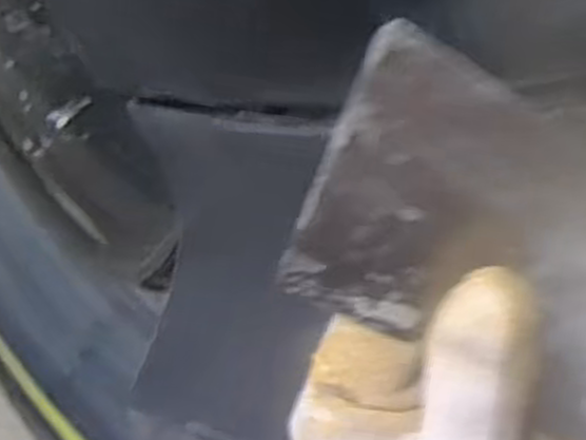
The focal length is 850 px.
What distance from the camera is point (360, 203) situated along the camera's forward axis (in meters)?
0.20

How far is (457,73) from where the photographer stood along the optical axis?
0.579ft

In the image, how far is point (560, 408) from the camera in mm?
217

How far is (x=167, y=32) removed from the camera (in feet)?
0.96

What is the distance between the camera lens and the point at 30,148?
0.69 m

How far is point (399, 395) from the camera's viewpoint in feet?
0.74

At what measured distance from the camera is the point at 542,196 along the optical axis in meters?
0.19

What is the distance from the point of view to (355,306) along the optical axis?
217 millimetres

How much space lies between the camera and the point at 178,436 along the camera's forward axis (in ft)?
1.26
